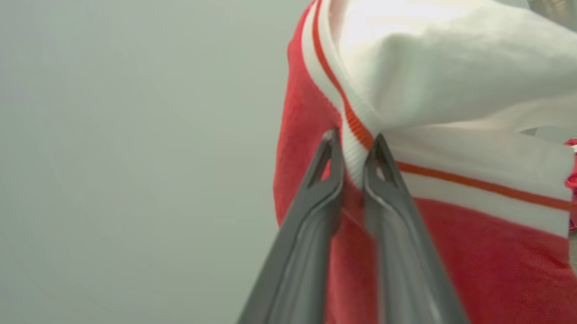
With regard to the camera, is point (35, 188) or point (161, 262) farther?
point (161, 262)

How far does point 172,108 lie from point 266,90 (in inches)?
6.38

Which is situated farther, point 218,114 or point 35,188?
point 218,114

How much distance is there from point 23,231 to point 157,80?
0.812 feet

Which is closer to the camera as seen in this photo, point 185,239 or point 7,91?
point 7,91

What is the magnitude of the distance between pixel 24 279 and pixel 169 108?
27.1 cm

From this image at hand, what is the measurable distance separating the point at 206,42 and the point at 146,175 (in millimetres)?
227

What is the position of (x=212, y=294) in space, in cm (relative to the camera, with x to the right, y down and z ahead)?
(-11.7, 20.8, 56.3)

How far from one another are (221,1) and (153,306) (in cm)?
48.7

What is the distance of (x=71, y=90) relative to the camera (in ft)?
1.502

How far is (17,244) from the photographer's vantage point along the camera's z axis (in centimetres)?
44.2

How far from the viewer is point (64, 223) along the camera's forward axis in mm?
464

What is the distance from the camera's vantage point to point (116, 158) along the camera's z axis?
19.26 inches

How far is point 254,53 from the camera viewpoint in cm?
58.3

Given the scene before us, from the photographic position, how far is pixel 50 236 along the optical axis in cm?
45.8

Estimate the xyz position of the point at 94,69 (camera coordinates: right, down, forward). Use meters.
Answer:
(-0.262, -0.127, 0.468)

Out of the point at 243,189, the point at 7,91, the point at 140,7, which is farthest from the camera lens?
the point at 243,189

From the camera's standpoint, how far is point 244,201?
0.586 metres

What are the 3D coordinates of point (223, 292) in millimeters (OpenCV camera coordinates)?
(-101, 209, 572)

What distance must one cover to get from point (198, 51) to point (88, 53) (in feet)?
0.478

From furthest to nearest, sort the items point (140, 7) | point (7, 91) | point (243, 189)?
point (243, 189), point (140, 7), point (7, 91)

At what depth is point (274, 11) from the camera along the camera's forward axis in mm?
597

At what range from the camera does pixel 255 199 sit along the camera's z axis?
59.5 centimetres
